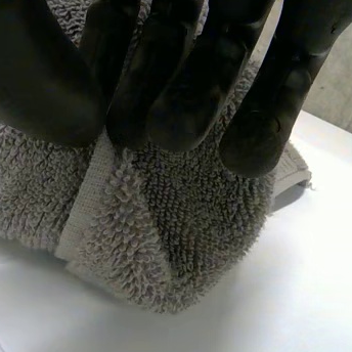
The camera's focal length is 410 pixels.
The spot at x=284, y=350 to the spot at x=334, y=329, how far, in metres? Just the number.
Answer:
0.039
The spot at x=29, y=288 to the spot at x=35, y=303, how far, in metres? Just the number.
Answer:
0.010
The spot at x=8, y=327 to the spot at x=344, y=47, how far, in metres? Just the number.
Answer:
0.536
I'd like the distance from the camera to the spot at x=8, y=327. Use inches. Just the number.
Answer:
7.3
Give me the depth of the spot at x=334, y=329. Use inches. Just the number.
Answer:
9.6
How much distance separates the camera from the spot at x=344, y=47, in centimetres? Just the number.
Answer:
55.8
